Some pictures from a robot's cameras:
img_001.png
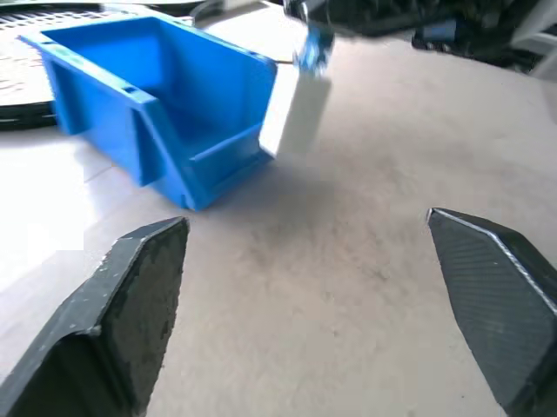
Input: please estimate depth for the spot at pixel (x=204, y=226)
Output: 22.8 cm.
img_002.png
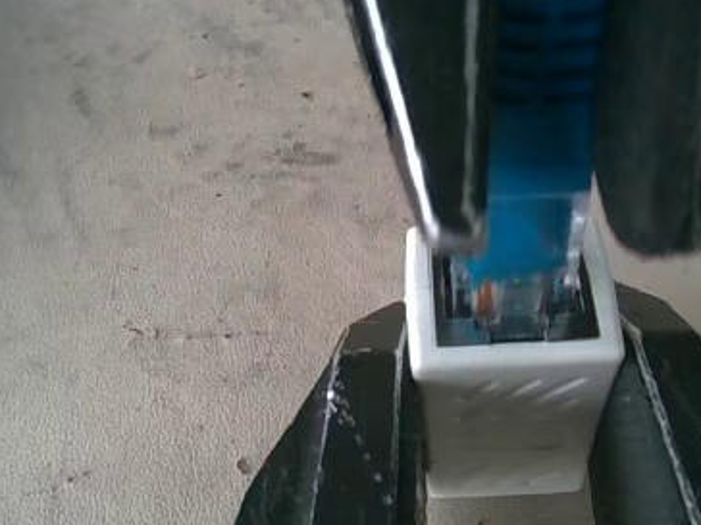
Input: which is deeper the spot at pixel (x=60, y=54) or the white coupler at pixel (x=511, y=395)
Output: The spot at pixel (x=60, y=54).
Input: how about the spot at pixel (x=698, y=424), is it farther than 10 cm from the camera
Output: No.
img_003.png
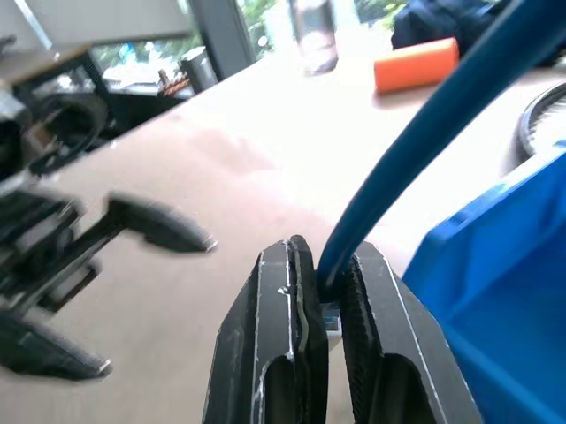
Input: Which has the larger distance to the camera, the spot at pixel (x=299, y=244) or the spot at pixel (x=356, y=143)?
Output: The spot at pixel (x=356, y=143).
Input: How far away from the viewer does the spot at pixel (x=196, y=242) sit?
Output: 18.9 cm.
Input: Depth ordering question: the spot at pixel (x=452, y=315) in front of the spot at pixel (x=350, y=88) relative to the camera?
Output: Yes.
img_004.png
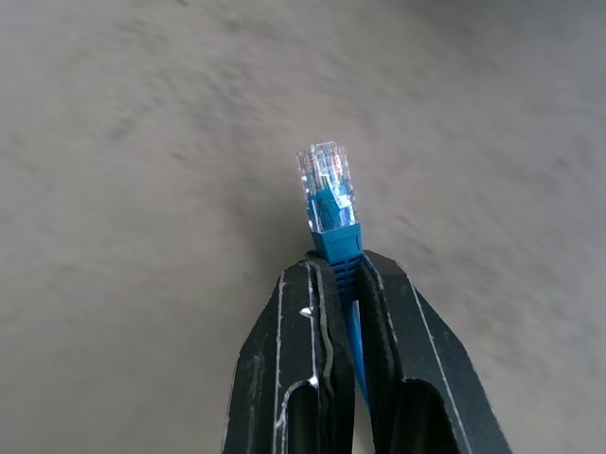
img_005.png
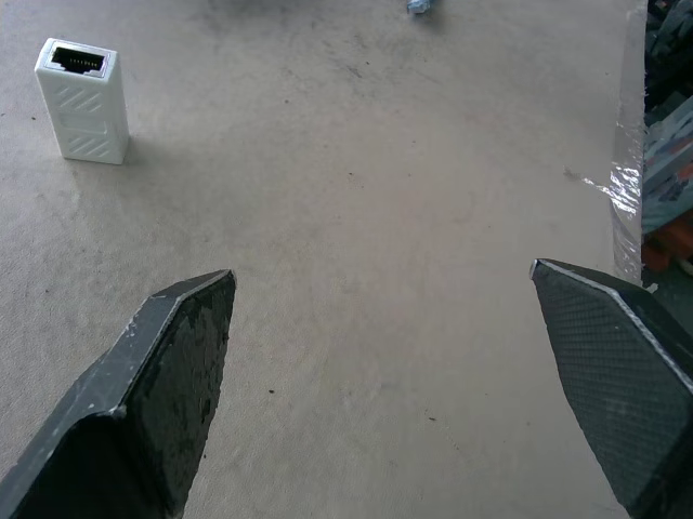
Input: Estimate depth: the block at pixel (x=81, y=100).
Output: 13.9 cm.
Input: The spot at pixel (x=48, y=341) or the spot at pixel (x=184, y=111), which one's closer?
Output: The spot at pixel (x=48, y=341).
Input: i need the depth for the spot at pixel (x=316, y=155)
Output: 19.2 cm.
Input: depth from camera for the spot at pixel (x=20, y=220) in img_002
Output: 13.0 cm.
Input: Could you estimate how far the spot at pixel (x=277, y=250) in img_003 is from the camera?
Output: 8.4 cm.
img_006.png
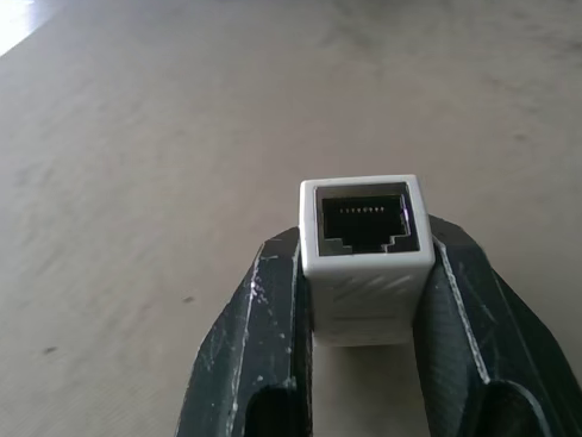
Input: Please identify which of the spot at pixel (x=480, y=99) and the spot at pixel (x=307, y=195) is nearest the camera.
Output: The spot at pixel (x=307, y=195).
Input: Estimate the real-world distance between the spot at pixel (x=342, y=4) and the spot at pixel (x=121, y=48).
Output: 8.2 cm.
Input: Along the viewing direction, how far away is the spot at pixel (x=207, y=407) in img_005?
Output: 8.3 cm.
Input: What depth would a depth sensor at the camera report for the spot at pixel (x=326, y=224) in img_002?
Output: 12.3 cm.
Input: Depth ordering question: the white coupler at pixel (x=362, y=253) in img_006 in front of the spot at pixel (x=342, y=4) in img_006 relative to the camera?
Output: Yes.
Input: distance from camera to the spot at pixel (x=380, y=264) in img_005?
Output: 16.8 cm.
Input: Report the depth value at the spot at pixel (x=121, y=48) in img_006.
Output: 17.1 cm.
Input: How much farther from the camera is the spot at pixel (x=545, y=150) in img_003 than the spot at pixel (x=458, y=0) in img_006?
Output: 2.8 cm.
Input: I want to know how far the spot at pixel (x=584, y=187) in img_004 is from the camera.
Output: 10.4 cm.
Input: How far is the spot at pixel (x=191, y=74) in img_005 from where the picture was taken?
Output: 19.8 cm.
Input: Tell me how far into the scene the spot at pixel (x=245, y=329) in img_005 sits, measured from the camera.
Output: 13.9 cm.
